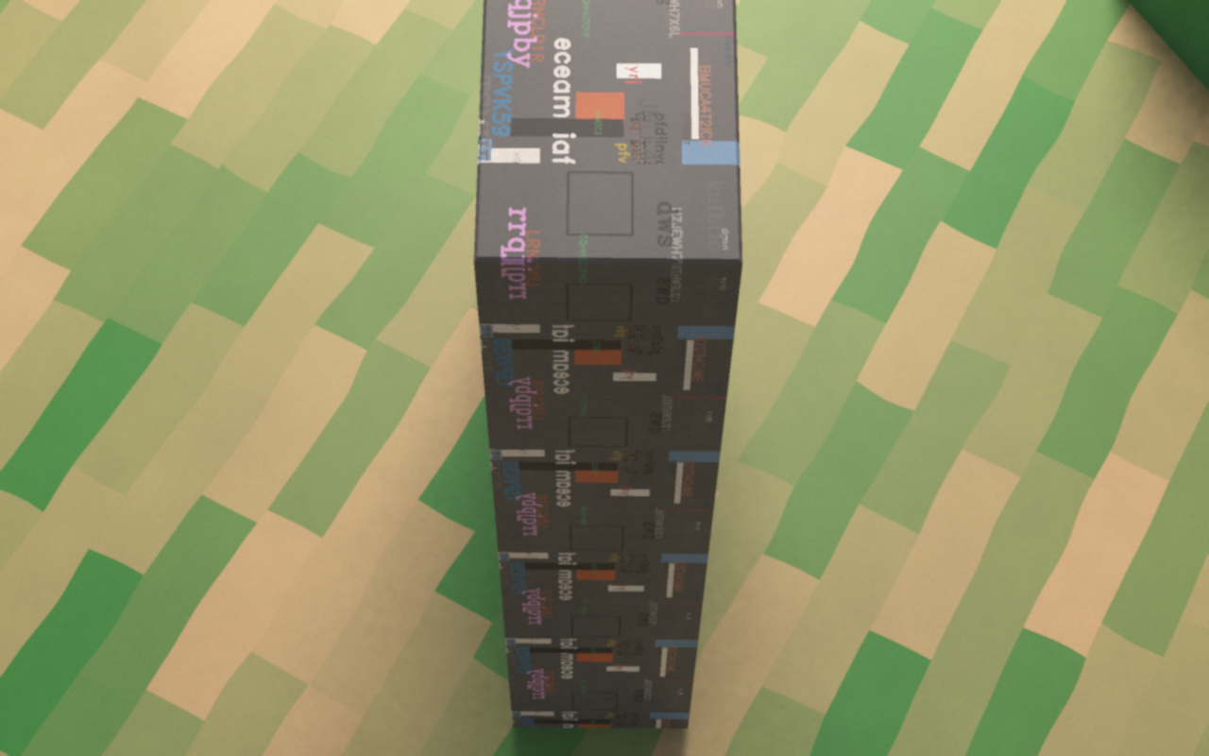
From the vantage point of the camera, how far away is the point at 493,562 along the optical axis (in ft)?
2.486

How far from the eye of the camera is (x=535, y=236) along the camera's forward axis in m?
0.478

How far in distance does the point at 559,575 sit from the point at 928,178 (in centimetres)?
27.3

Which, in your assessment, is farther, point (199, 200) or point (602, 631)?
point (199, 200)

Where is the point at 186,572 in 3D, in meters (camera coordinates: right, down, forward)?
(-0.137, 0.063, 0.755)

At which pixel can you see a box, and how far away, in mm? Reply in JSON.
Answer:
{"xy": [605, 340], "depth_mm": 506}

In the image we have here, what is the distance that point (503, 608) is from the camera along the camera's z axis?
2.109 feet

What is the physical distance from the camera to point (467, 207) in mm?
821

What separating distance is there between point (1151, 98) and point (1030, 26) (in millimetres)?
53

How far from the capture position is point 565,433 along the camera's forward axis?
0.546 m

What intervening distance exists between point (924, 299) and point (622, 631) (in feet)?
0.680

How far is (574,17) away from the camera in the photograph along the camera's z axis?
50.4 centimetres

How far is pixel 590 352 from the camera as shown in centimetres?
51.1

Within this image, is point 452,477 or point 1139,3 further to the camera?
point 1139,3

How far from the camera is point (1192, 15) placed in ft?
2.732

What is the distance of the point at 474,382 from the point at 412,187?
82 millimetres

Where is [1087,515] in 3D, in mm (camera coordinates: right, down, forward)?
(160, 46, 767)
